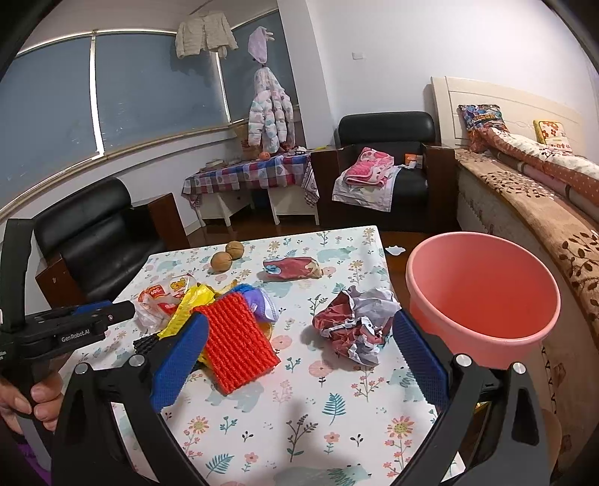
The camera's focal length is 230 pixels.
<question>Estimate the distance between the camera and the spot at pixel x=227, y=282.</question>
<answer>Approximately 363 millimetres.</answer>
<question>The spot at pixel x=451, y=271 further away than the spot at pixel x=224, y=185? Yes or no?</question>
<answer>No.</answer>
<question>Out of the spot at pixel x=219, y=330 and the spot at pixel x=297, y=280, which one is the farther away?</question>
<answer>The spot at pixel x=297, y=280.</answer>
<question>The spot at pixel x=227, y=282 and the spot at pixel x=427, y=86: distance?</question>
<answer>Approximately 2110 millimetres.</answer>
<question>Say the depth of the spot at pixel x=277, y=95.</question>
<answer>Approximately 1632 millimetres.</answer>
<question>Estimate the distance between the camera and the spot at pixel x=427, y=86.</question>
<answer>Approximately 1375 millimetres.</answer>
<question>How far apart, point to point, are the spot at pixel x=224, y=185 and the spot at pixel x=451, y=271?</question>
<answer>Approximately 1850 millimetres.</answer>
